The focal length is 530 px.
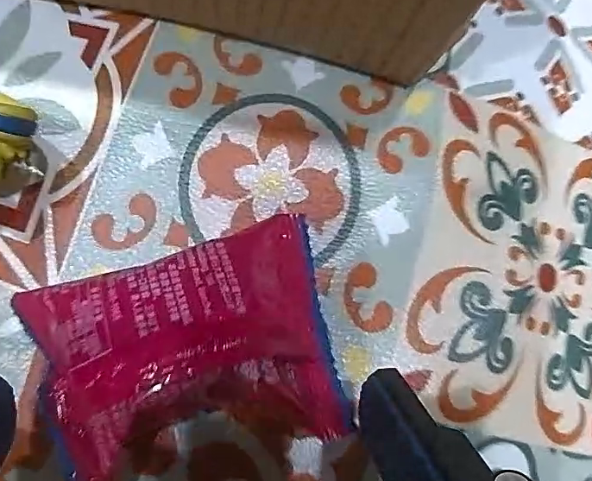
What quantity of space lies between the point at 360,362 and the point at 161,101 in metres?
0.09

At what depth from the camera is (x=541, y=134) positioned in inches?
6.57

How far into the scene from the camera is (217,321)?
0.381ft

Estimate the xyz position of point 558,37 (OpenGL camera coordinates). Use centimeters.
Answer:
(10.6, 7.6, -17.9)

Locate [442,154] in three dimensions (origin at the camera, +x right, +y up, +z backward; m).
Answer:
(0.045, 0.026, -0.157)

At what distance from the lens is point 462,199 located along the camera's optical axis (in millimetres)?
155

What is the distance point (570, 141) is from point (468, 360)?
8.6 cm

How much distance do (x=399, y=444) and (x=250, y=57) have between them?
114mm

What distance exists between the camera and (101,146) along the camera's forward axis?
139 mm

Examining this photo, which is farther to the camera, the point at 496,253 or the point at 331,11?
the point at 496,253

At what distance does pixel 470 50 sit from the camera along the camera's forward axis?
168 mm

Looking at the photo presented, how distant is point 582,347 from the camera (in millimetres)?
155

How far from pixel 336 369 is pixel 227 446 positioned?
35mm

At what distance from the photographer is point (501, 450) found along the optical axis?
0.470ft

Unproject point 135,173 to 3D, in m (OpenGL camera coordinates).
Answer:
(-0.044, 0.019, -0.140)

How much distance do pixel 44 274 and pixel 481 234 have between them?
12.6 centimetres

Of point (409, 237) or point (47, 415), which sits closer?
point (47, 415)

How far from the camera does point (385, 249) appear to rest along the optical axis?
148 millimetres

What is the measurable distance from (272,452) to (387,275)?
0.06 metres

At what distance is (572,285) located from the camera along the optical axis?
158 millimetres
